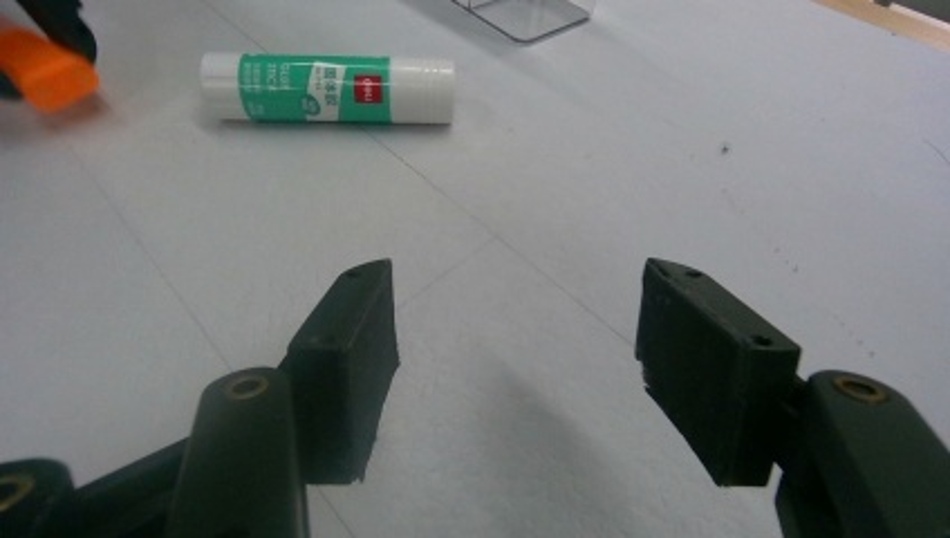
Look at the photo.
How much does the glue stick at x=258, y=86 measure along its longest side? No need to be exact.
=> ~4 in
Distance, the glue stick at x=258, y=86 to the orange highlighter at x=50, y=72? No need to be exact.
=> ~3 in
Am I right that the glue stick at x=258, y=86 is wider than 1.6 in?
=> nope
